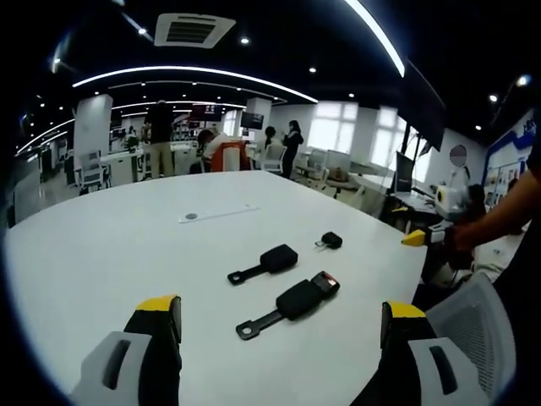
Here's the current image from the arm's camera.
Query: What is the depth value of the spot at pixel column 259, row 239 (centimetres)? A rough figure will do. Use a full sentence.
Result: The distance from the camera to the spot at pixel column 259, row 239 is 47 cm.
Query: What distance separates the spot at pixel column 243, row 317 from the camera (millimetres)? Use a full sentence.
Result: The spot at pixel column 243, row 317 sits 251 mm from the camera.
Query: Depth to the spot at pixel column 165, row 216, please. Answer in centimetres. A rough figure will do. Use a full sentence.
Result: Along the camera's viewing axis, the spot at pixel column 165, row 216 is 49 cm out.
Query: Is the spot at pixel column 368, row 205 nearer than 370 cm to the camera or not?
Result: Yes.
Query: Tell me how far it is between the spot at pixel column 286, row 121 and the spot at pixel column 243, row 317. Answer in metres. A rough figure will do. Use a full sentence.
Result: The real-world distance between the spot at pixel column 286, row 121 and the spot at pixel column 243, row 317 is approximately 6.84 m.
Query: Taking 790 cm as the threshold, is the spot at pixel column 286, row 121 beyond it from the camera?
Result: No.
